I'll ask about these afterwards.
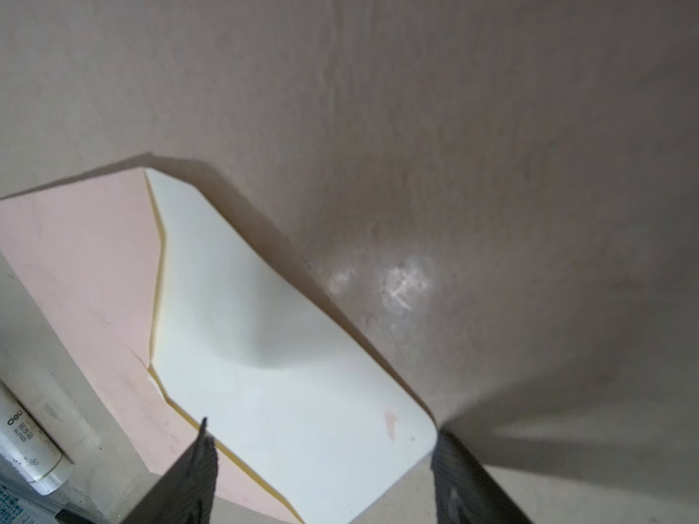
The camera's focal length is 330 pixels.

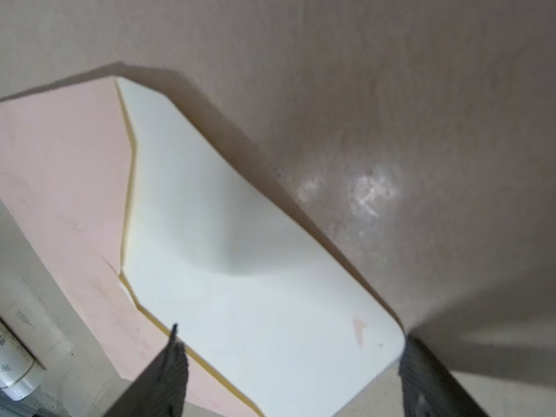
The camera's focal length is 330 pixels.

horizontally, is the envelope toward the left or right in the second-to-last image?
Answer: left
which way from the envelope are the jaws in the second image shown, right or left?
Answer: right
